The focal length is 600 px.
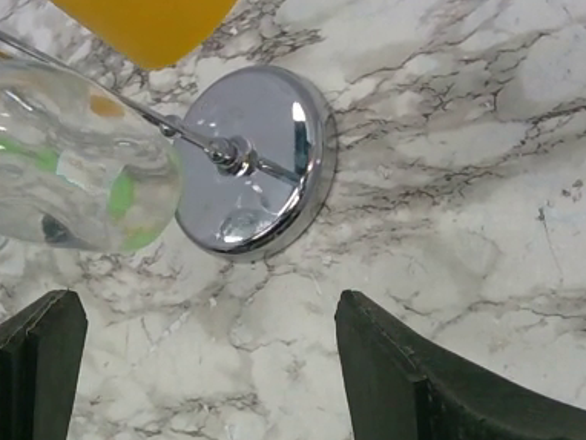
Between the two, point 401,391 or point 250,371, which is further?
point 250,371

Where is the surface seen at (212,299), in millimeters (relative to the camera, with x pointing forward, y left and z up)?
(450, 61, -60)

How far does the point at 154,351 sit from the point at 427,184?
251 millimetres

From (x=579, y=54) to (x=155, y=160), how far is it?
24.7 centimetres

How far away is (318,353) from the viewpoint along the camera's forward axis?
1.287 feet

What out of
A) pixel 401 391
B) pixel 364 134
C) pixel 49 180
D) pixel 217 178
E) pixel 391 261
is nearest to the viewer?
pixel 401 391

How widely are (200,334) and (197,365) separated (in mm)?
23

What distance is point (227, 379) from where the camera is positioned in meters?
0.428

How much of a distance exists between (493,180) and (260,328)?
18.1 centimetres

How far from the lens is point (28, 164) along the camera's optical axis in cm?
19.5

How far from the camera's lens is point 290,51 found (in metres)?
0.457

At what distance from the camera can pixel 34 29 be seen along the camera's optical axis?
682 millimetres

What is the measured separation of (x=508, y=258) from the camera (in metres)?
0.341

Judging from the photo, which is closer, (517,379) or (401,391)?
(401,391)

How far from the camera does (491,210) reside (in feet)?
1.151

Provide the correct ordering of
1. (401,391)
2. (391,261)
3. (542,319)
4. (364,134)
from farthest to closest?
(364,134)
(391,261)
(542,319)
(401,391)

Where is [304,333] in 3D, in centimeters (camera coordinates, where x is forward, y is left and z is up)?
(40.1, -0.7, -7.5)

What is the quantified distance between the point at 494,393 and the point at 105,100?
17.7 centimetres

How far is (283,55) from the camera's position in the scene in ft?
1.508

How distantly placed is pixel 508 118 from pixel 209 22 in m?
0.202

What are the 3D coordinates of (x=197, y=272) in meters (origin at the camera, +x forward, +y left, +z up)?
(0.465, 0.075, -0.041)

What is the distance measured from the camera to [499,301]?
13.35 inches

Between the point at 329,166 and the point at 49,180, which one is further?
the point at 329,166
